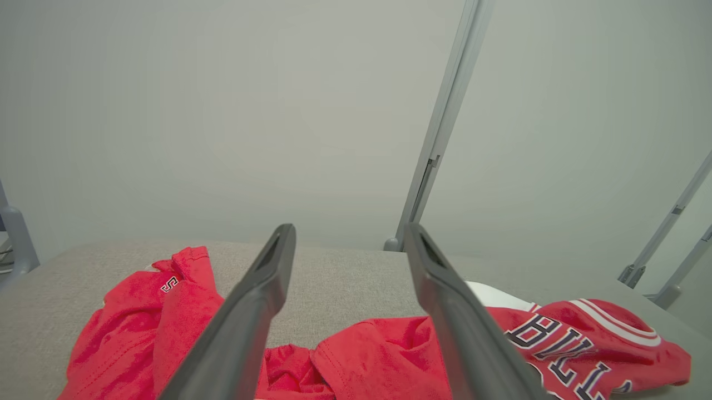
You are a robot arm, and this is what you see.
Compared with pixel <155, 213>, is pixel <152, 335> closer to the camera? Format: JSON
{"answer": true}

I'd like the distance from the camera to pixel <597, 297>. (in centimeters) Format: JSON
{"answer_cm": 47.1}

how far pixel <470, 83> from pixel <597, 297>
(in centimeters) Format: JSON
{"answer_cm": 50.2}

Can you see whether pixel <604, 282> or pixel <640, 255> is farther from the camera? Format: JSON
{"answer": "pixel <640, 255>"}

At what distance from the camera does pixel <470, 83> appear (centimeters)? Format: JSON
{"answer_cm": 64.0}

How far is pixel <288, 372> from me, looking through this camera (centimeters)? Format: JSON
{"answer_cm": 21.3}

